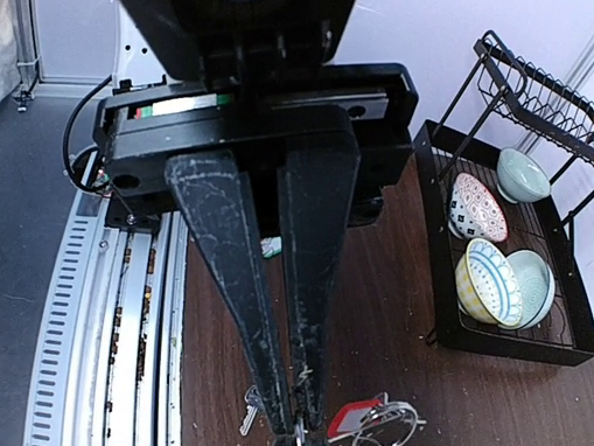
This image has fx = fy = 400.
Is the spot at pixel (x=76, y=419) farther from the camera than the spot at pixel (x=135, y=329), or is it the other way around? Answer in a sentence. It would be the spot at pixel (x=135, y=329).
Work out which of the spot at pixel (x=546, y=102) and the spot at pixel (x=201, y=438) is closer to the camera. Tell me briefly. The spot at pixel (x=201, y=438).
Which sits further from the lens, the spot at pixel (x=393, y=42) or the red tag seen at (x=356, y=415)? Answer in a sentence. That's the spot at pixel (x=393, y=42).
